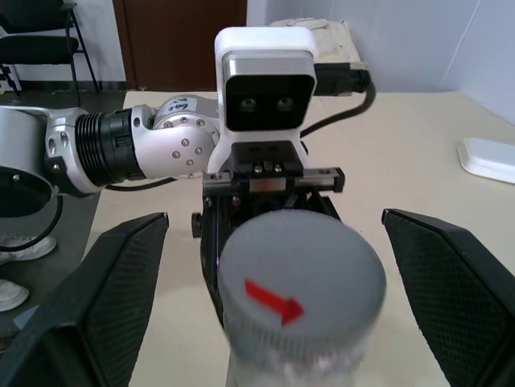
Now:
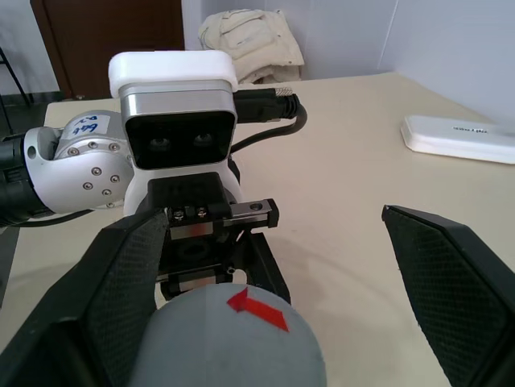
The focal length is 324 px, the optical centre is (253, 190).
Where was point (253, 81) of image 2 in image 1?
hidden
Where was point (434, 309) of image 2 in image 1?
on the gripper
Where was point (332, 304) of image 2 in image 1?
hidden
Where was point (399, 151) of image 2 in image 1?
[454, 170]
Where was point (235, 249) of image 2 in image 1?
moved
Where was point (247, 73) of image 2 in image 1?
hidden
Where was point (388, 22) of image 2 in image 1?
[457, 41]
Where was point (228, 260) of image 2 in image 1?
moved
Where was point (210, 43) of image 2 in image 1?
hidden
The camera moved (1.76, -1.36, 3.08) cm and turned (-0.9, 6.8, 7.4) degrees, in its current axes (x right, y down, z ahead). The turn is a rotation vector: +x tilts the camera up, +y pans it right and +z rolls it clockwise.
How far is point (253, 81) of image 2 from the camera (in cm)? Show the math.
Match in image 1: hidden, so can't triangulate
Depth by eye ≈ 123.2 cm
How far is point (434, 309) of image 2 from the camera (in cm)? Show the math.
Match in image 1: it moves with the camera, so can't triangulate
Depth by eye ≈ 7.6 cm
